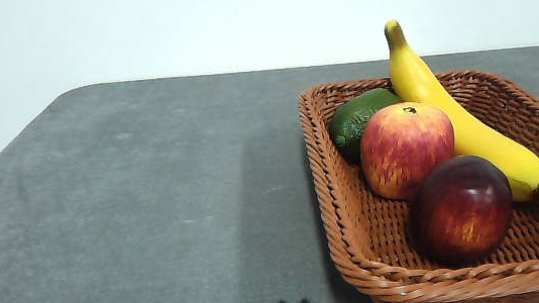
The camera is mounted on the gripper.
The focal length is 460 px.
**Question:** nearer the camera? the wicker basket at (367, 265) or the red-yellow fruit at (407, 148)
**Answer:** The wicker basket.

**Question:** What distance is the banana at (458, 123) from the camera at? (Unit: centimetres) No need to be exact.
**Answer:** 37 centimetres.

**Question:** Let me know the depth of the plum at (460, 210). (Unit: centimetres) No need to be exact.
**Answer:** 26 centimetres.

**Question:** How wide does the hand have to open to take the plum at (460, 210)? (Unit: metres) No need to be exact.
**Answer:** 0.06 metres.

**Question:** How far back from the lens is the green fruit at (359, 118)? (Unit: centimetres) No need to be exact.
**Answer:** 38 centimetres.

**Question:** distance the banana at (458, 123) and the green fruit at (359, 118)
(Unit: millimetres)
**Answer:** 78 millimetres.

